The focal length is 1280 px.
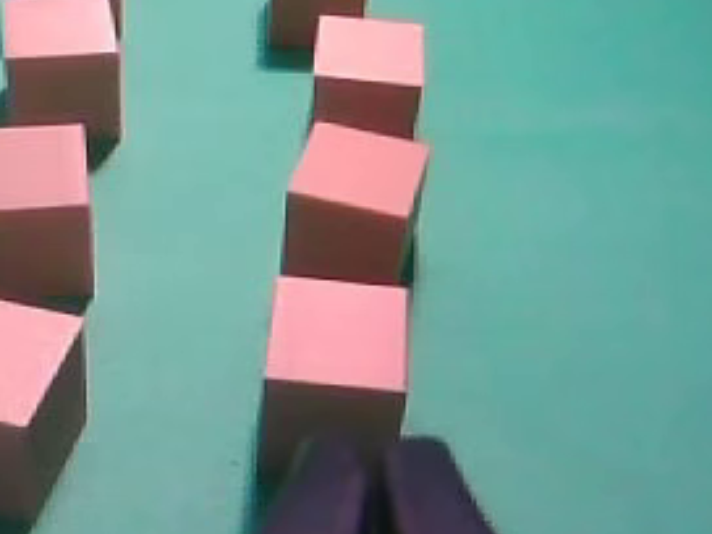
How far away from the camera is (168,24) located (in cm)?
40.7

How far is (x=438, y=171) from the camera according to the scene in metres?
0.368

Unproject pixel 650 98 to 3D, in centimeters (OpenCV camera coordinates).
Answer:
(9.4, -5.4, 40.6)

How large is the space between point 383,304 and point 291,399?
30 mm

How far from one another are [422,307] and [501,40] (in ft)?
0.439

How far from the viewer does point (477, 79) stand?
405mm

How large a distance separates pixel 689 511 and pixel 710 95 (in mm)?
170

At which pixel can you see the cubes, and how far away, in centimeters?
(69, 66), 34.1 centimeters

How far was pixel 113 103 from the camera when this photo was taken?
35.1cm

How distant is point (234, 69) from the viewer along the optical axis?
1.292ft

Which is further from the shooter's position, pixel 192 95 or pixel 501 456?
pixel 192 95

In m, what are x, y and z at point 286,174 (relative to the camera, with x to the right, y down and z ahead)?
(-0.019, -0.026, 0.357)

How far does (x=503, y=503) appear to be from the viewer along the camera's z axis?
28.3 centimetres

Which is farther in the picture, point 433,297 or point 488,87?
point 488,87

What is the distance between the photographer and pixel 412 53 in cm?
35.7

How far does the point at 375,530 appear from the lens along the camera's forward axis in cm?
10.6

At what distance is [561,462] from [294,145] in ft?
0.412

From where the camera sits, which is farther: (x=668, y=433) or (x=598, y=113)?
(x=598, y=113)
